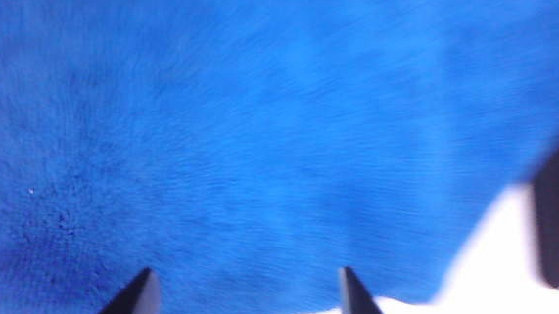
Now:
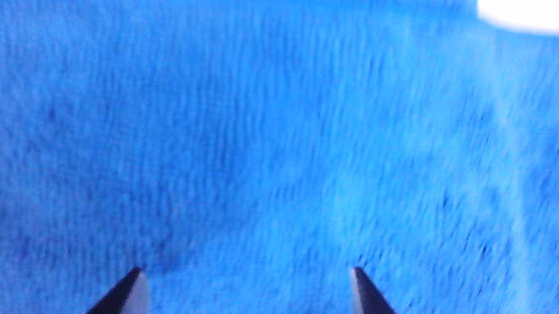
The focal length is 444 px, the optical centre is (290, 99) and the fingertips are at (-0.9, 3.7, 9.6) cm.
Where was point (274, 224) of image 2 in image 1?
[246, 63]
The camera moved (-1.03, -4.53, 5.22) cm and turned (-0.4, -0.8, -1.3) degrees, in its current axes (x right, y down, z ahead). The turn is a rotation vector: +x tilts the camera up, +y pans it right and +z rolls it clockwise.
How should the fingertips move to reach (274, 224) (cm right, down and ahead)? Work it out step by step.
Match in image 1: (246, 63)
Lens distortion: small
Without the rotation = (246, 63) rotated by (0.4, 0.8, 1.3) degrees = (253, 59)
Shift in y = 59 - 224 = -165 px
Pixels from centre = 59 - 99 = -40 px
Depth = (focal length × move down - pixels from centre × move ahead) / shift = (444 × (-4.53) - (-40) × 5.22) / (-165) = (-2011.32 - (-208.8)) / (-165) = -1802.52 / (-165) = 10.9 cm
Right of the camera = (x - centre x) × depth / focal length = (274 - 290) × 10.9 / 444 = -0.4 cm
Down from the camera = (y - centre y) × depth / focal length = (224 - 99) × 10.9 / 444 = 3.1 cm
From the fingertips = (right, down, depth) - fingertips = (-0.4, 3.1, 10.9) - (-0.9, 3.7, 9.6) = (0.5, -0.6, 1.3) cm
Between the fingers? maybe
